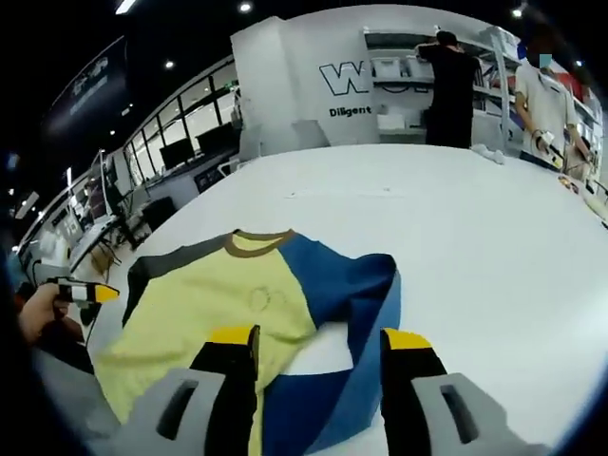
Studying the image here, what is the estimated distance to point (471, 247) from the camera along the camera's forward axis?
0.169 meters

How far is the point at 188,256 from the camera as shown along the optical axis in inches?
11.76

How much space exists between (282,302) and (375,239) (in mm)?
120

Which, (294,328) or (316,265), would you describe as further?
(316,265)

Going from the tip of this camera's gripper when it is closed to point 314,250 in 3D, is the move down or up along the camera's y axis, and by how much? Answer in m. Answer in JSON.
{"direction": "up", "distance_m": 0.041}

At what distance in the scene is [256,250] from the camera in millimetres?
255

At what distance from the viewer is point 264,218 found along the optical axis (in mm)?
288

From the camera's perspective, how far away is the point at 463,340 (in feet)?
0.414

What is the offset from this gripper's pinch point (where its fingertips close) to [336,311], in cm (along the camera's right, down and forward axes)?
(0.9, 1.3, 5.1)

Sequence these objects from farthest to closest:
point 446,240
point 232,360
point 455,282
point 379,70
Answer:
point 379,70, point 446,240, point 455,282, point 232,360

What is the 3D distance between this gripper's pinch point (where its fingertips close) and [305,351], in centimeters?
6.9

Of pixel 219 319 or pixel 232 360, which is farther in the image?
pixel 219 319

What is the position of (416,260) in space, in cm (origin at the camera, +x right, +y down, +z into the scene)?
(10.3, 2.3, 18.4)

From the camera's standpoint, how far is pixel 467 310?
0.139m

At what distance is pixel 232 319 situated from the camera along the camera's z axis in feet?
0.679

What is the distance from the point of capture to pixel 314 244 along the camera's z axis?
9.16 inches

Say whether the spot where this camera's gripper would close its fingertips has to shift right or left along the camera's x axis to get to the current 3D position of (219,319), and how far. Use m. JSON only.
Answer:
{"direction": "left", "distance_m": 0.126}

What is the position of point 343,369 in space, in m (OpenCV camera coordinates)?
(0.025, 0.117, 0.150)

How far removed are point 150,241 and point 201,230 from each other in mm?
236

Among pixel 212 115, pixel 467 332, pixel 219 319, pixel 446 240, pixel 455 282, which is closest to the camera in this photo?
pixel 467 332

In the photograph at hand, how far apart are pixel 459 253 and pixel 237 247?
0.281 metres

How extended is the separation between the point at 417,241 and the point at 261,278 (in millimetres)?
181

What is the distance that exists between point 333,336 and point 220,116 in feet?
8.995

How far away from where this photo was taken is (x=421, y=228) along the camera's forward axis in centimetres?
20.1

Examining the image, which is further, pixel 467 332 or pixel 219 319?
pixel 219 319

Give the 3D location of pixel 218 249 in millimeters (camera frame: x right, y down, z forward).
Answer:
(-146, 18, 281)

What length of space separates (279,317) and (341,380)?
9.0 cm
